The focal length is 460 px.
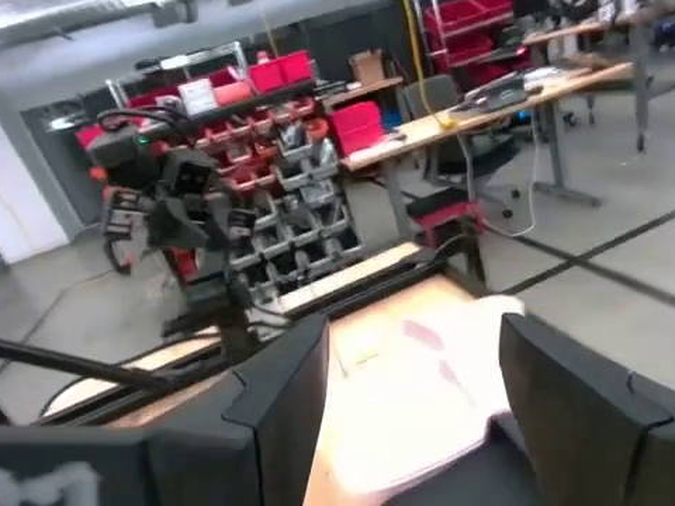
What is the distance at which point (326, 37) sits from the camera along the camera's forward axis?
4.552 metres

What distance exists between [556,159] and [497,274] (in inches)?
43.93

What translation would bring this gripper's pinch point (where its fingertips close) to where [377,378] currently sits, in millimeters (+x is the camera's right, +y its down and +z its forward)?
(26, 117, 380)

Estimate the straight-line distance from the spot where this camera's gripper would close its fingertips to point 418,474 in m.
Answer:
0.305

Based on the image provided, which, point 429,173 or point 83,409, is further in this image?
point 429,173

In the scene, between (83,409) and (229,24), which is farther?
(229,24)

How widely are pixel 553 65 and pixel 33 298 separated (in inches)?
183.72

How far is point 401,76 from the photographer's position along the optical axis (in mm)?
4558

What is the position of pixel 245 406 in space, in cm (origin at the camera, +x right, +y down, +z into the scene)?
(-1.3, 2.1, 6.4)

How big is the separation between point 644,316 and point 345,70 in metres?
3.799

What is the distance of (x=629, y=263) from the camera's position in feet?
6.751

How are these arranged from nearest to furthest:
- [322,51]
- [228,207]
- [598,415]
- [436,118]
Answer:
[598,415] < [228,207] < [436,118] < [322,51]

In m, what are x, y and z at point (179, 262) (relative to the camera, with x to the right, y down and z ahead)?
(-0.947, 0.055, 2.813)

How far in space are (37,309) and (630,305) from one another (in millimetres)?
4266

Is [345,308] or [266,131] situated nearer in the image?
[345,308]

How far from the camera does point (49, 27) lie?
4639 mm

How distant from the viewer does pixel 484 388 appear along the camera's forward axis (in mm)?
375

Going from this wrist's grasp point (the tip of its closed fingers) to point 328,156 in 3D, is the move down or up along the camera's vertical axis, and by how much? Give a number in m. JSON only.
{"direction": "up", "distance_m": 0.496}

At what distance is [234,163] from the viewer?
2.180m

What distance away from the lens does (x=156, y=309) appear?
3231mm

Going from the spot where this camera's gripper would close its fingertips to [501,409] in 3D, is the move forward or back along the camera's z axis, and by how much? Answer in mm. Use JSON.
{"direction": "forward", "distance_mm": 248}

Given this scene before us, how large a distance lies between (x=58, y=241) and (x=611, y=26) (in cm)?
564.8

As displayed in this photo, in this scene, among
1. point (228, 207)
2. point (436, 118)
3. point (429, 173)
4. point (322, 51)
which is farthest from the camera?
point (322, 51)

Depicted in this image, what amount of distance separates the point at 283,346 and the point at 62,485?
5.0 cm

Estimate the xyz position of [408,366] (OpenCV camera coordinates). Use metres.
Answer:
(0.078, 0.123, 0.490)

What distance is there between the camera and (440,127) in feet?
7.845

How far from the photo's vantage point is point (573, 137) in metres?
4.036
